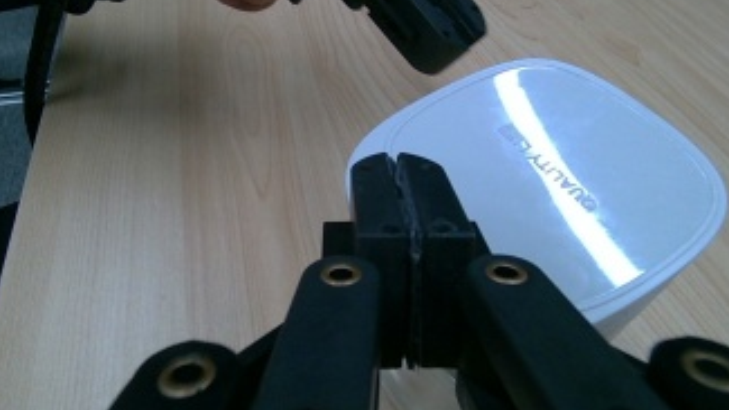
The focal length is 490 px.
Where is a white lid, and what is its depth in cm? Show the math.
Position in the image: (555, 133)
Endpoints: (434, 94), (690, 259)
Size in the image = √((690 - 434)² + (259 - 94)²) = 305 px
Actual size ≈ 8.3 cm
Distance = focal length × actual size / size in the image = 490 × 8.3 / 305 = 13.3 cm
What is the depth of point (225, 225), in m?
0.255
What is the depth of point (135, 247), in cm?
24.2
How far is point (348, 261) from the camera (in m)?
0.074
